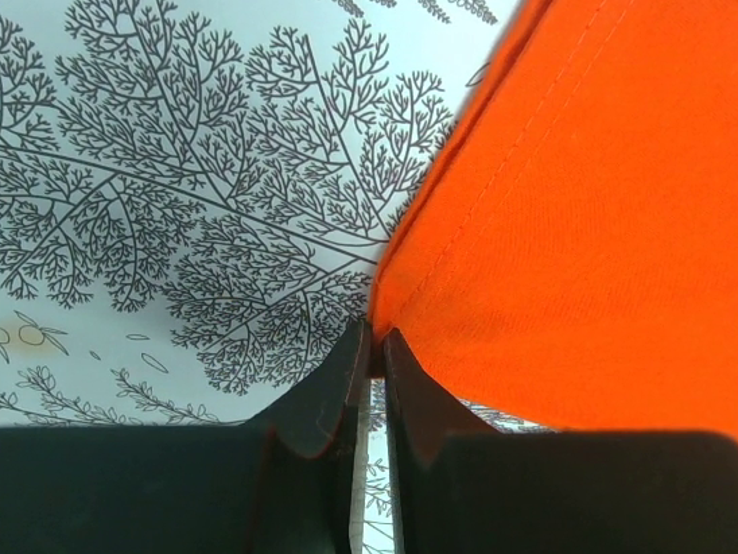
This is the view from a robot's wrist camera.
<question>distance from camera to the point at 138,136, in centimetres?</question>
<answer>Close to 12.1 cm.</answer>
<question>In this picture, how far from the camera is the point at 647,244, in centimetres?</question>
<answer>That's 13.9 cm.</answer>
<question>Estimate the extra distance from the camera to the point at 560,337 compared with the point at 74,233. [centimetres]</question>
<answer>About 2.0 cm.</answer>
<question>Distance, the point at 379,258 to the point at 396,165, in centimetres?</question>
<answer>That's roughly 2.5 cm.</answer>
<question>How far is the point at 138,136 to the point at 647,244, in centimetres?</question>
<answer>Close to 13.1 cm.</answer>
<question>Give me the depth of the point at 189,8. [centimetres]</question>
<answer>It's 10.8 cm away.</answer>
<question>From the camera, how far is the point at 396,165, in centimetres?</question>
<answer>Maybe 12.7 cm.</answer>
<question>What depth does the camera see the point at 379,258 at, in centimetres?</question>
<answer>Somewhere near 13.9 cm.</answer>
